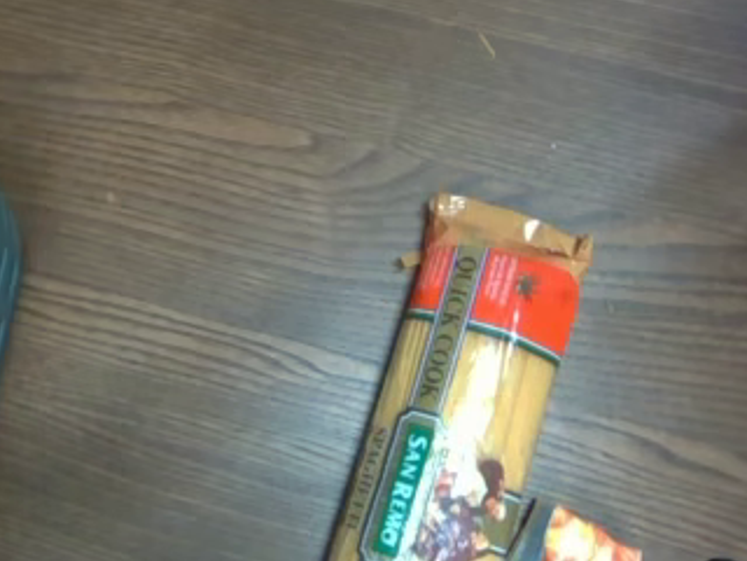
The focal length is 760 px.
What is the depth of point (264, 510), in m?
0.41
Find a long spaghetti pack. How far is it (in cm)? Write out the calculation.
Pixel: (428, 520)
Endpoints: (356, 470), (519, 520)
Size in pixels = √((519 − 356)² + (520 − 470)²) = 170 px
Physical size ≈ 8.5 cm
Depth = focal length × physical size ÷ size in pixels = 760 × 8.5 ÷ 170 = 38.0 cm
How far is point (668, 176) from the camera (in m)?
0.44
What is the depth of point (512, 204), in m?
0.44
